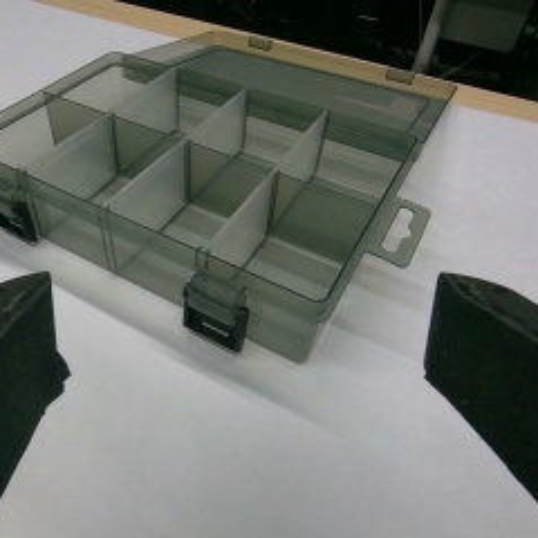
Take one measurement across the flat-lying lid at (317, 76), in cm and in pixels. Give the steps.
True size ≈ 20.8 cm
Opposite edges: (189, 38), (440, 114)
Apparent size = √((440 − 189)² + (114 − 38)²) = 262 px
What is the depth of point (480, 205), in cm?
27.2
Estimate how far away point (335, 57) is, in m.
0.45
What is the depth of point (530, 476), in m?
0.07
